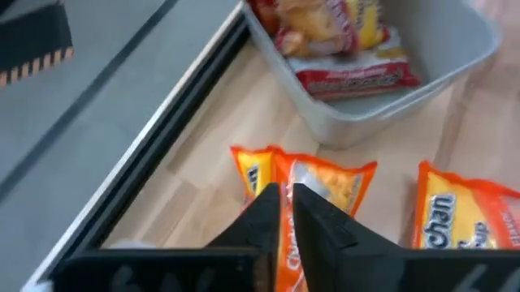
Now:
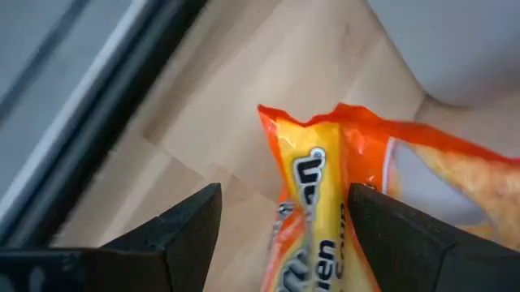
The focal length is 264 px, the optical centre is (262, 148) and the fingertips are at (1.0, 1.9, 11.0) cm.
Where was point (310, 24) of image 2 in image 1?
[260, 108]
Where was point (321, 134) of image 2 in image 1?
[260, 158]
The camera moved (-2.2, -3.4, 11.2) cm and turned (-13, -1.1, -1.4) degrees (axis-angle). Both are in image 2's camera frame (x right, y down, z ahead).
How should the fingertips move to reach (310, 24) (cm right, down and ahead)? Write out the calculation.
Match in image 1: (260, 108)
Lens distortion: small
Without the rotation = (260, 108) rotated by (13, 1.1, 1.4) degrees = (267, 43)
Parallax in x = 267 - 310 = -43 px
Pixels from centre = 267 - 262 = 5 px
Depth = (focal length · move right - pixels from centre · move ahead) / parallax = (264 · (-2.2) - 5 · 11.2) / (-43) = (-580.8 - 56) / (-43) = -636.8 / (-43) = 14.8 cm
Right of the camera = (x - centre x) · depth / focal length = (310 - 262) · 14.8 / 264 = 2.7 cm
Down from the camera = (y - centre y) · depth / focal length = (24 - 148) · 14.8 / 264 = -7.0 cm
Offset = (right, down, depth) - fingertips = (2.7, -7.0, 14.8) - (1.0, 1.9, 11.0) = (1.7, -8.9, 3.8) cm
Between the fingers? no
